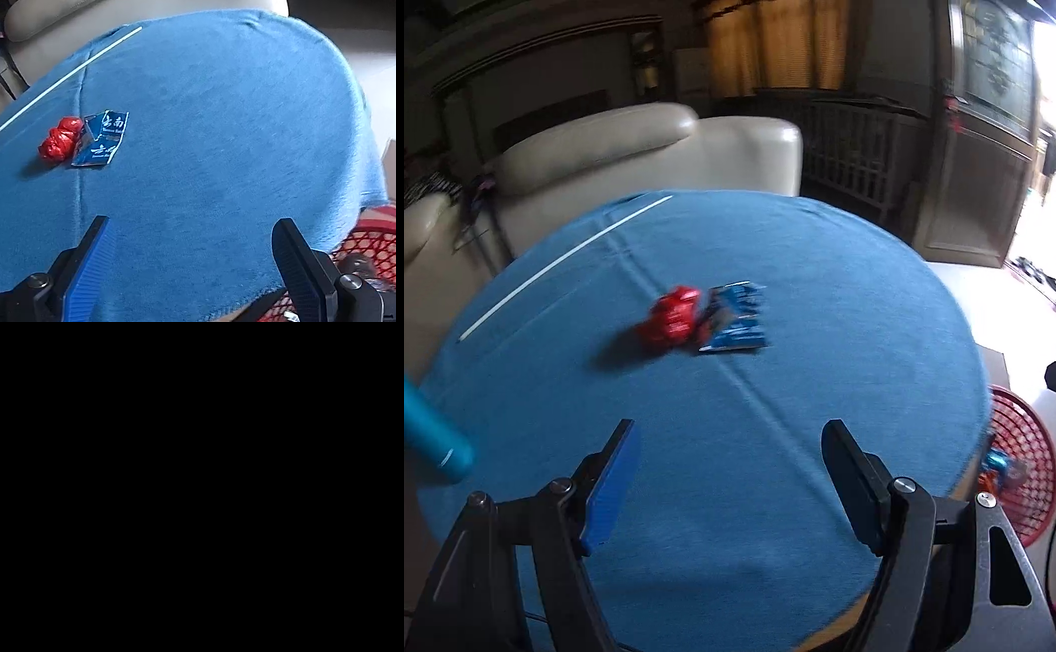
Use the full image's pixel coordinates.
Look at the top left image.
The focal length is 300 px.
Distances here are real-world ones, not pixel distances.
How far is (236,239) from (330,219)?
83 millimetres

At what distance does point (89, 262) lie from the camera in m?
0.10

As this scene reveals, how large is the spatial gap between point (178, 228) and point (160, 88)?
0.28 m

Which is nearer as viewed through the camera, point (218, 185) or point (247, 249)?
point (247, 249)

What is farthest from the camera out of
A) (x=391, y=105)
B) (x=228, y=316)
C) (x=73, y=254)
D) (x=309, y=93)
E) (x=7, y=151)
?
(x=391, y=105)

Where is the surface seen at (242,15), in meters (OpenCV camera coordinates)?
(0.101, -0.324, 0.616)

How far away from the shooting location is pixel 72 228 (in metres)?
0.33

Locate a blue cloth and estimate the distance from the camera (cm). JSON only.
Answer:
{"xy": [235, 109], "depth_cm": 38.2}

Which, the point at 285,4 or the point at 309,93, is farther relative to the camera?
the point at 285,4

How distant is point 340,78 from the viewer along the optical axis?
0.35m

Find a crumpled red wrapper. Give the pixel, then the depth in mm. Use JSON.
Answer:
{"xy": [59, 138], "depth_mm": 411}

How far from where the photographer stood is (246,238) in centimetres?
25.1

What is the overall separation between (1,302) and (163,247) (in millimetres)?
208

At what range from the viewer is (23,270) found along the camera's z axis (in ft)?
0.99

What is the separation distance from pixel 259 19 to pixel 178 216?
0.47 metres

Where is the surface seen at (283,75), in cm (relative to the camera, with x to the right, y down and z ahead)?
(12.1, -11.8, 39.9)

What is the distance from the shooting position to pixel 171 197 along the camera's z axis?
0.31 metres

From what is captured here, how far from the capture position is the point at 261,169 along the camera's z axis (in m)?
0.30

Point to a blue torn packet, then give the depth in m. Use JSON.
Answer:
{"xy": [103, 139], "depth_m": 0.412}

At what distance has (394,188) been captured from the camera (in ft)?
1.33

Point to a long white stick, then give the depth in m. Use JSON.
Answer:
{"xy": [57, 84], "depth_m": 0.704}
